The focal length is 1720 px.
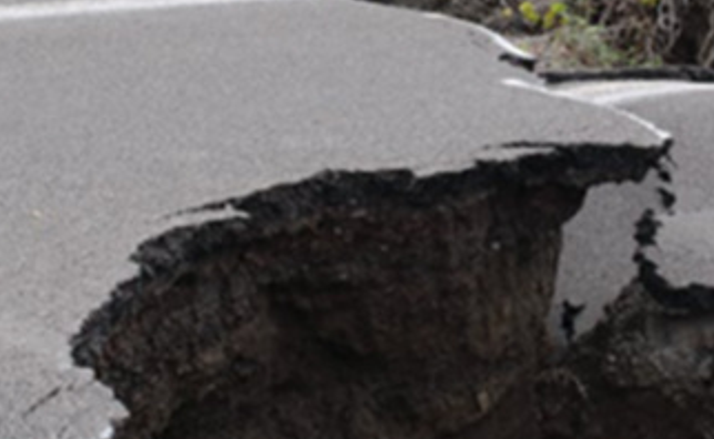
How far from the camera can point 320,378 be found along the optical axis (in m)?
5.06

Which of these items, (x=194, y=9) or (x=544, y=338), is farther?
(x=194, y=9)

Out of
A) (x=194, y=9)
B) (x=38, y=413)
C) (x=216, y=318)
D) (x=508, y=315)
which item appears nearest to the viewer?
(x=38, y=413)

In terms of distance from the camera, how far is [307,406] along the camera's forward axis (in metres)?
5.04

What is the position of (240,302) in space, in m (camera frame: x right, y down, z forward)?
(-0.31, 0.22, 4.54)

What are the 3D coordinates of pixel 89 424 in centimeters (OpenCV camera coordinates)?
(-52, 40, 339)

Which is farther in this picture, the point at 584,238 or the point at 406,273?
the point at 584,238

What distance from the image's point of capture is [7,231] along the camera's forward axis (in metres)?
4.26

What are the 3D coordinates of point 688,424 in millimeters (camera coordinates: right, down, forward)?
(1028, 636, 5344)

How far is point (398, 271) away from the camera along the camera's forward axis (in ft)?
16.0

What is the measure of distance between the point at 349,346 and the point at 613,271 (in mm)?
1219

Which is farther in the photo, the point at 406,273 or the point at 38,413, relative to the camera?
the point at 406,273

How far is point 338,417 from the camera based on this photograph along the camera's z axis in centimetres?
510

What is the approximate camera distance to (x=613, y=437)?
5572 millimetres

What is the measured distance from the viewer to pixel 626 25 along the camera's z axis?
9.14 meters

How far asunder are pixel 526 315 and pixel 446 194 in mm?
723

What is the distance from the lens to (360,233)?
4.74 meters

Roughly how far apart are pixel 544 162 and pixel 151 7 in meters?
2.36

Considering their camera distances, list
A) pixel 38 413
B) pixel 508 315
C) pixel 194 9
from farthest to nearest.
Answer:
pixel 194 9 → pixel 508 315 → pixel 38 413

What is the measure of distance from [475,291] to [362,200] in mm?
588

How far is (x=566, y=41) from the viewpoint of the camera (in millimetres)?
8894

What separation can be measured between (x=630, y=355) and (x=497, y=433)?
0.49 meters

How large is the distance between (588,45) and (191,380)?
16.0 ft
